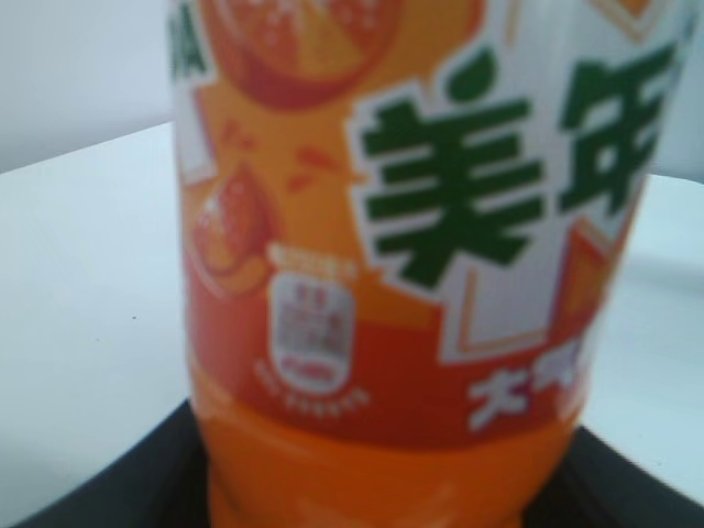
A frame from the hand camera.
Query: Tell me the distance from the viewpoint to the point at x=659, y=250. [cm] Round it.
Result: 44 cm
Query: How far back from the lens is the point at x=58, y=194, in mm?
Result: 458 mm
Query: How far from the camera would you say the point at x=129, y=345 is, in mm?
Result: 290 mm
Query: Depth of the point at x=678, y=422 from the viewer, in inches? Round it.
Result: 11 in
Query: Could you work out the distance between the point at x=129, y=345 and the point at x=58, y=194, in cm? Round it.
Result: 23 cm
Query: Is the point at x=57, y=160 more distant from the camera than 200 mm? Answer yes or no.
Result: yes
